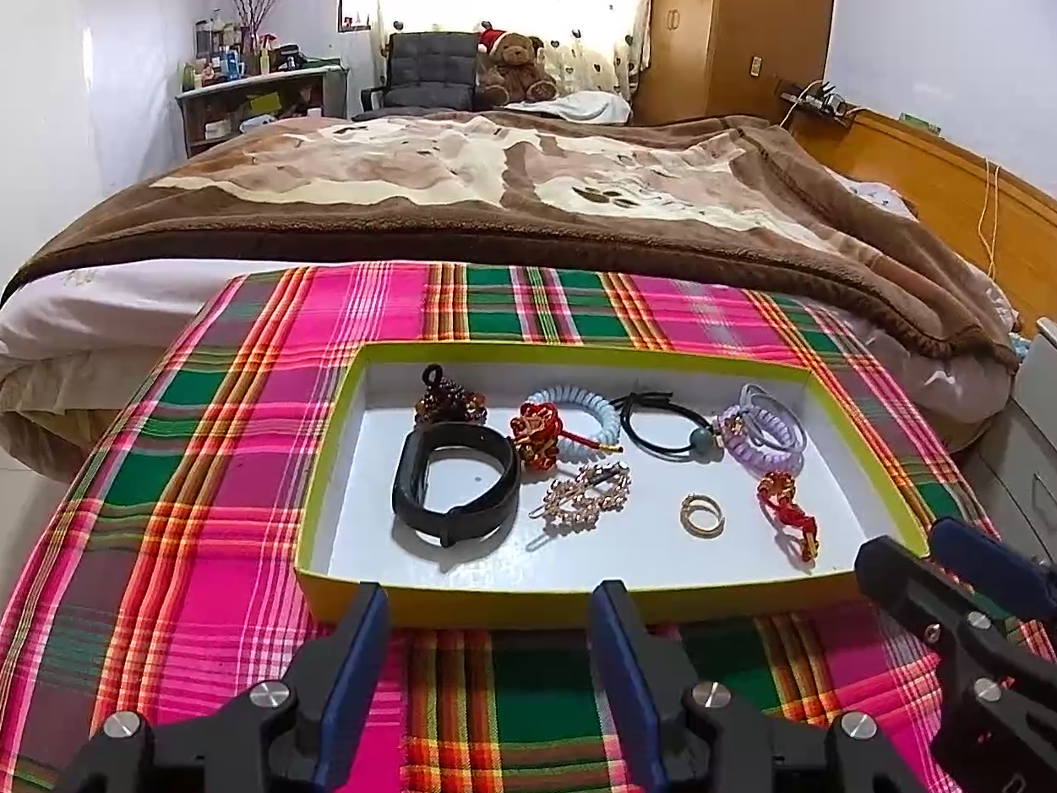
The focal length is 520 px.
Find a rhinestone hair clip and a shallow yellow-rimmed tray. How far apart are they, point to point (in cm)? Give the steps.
Rhinestone hair clip: at (585, 498), depth ~ 23.3 cm
Shallow yellow-rimmed tray: at (563, 606), depth ~ 17.2 cm
Difference across the image ~ 3.8 cm
Depth difference = 23.3 - 17.2 = 6.1 cm
Total distance = sqrt(difference across the image**2 + depth difference**2) = sqrt(3.8**2 + 6.1**2) = 7.2 cm
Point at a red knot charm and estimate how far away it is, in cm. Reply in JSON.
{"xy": [789, 513], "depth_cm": 21.9}
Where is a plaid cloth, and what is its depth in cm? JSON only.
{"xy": [496, 767], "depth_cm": 15.1}
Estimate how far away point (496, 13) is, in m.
1.825
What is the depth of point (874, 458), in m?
0.225
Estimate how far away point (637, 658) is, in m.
0.088
